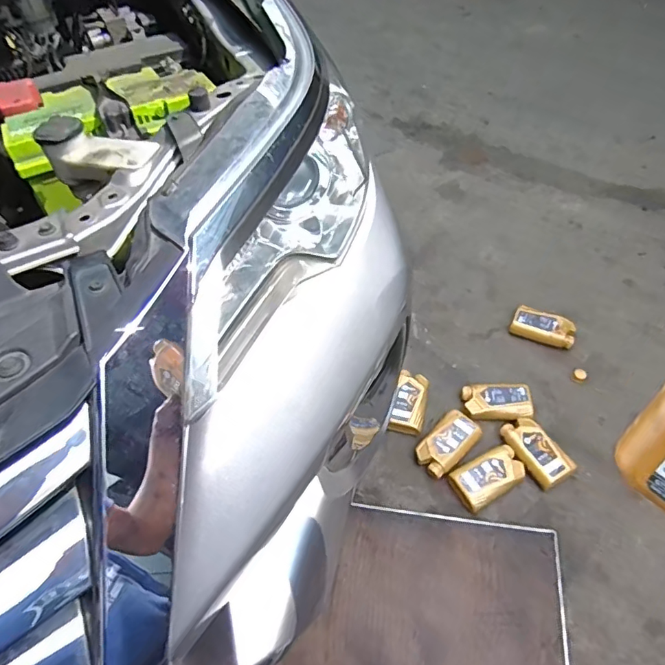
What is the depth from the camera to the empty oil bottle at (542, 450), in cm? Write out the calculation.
Edges: (506, 423), (558, 483)
True span across the line of sight ~ 23.8 cm
Span in pixels = sqrt((558 - 506)**2 + (483 - 423)**2) = 79 px
Focal length ~ 500 px
Distance from the camera = focal length * true span / span in pixels = 500 * 23.8 / 79 = 150.6 cm
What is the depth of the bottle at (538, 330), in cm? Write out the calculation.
Edges: (510, 321), (574, 339)
True span across the line of sight ~ 23.7 cm
Span in pixels = sqrt((574 - 510)**2 + (339 - 321)**2) = 66 px
Distance from the camera = focal length * true span / span in pixels = 500 * 23.7 / 66 = 179.5 cm
